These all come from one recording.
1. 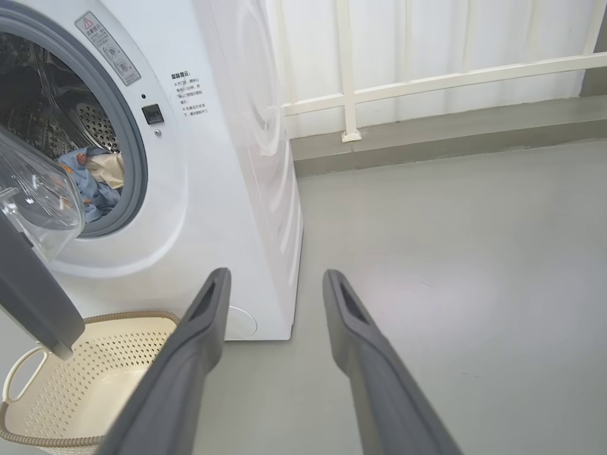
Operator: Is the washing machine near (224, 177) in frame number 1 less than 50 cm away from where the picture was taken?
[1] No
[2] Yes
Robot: 2
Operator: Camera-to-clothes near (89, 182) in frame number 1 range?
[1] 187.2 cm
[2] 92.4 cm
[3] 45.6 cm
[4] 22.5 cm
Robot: 3
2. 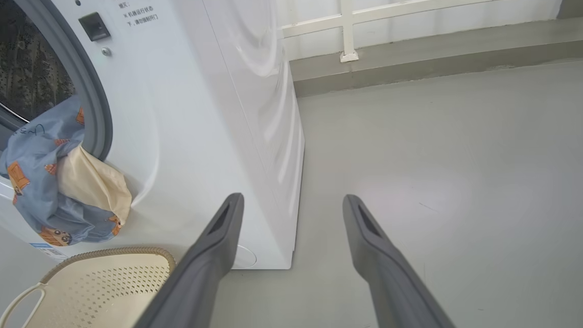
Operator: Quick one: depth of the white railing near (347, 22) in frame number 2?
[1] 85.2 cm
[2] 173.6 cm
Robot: 1
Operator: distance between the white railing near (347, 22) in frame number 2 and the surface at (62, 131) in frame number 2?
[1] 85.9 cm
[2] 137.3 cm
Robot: 1
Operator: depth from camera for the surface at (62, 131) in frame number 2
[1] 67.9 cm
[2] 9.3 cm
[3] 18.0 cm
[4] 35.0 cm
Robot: 4
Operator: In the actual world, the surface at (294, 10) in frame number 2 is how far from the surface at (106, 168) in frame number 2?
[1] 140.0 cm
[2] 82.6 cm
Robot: 2
